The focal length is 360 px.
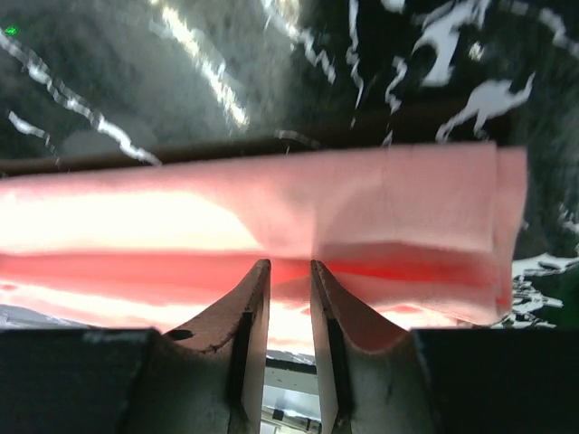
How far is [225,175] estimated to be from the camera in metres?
0.119

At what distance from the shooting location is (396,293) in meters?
0.127

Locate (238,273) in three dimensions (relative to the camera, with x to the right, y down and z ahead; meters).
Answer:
(-0.025, 0.024, 0.165)

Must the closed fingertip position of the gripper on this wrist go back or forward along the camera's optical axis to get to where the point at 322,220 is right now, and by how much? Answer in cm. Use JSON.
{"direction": "back", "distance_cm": 3.0}

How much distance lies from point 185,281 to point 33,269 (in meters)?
0.127

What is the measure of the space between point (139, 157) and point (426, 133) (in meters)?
0.100

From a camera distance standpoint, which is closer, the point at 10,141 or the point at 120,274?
the point at 10,141

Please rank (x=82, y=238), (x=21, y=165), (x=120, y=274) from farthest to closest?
(x=120, y=274) > (x=82, y=238) > (x=21, y=165)

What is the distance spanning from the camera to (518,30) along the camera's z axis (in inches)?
2.63

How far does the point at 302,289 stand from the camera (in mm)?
154

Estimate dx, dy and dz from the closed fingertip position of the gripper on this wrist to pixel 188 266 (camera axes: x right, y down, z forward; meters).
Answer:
(-0.050, 0.003, 0.028)

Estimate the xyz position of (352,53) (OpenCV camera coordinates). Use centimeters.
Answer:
(1.3, -3.7, 7.9)

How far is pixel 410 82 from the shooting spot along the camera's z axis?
0.081 metres

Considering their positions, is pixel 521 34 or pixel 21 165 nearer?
pixel 521 34

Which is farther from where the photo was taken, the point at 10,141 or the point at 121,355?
the point at 10,141

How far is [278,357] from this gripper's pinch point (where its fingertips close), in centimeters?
25.7

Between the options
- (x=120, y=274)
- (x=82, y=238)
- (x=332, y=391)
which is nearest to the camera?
(x=332, y=391)

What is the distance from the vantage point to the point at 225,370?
0.209 ft

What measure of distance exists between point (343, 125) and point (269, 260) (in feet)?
0.233

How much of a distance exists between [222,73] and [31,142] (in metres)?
0.099

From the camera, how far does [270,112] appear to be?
9.9 cm

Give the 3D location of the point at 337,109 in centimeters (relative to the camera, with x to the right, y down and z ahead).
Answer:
(1.2, -2.9, 9.2)

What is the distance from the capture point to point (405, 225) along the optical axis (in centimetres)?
10.8

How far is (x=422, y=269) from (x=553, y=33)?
76 millimetres

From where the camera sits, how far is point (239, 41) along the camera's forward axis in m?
0.083

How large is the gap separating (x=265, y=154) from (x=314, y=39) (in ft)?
0.139

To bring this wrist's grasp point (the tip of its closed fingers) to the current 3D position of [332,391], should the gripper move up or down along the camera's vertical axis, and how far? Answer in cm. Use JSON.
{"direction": "down", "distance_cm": 2.4}
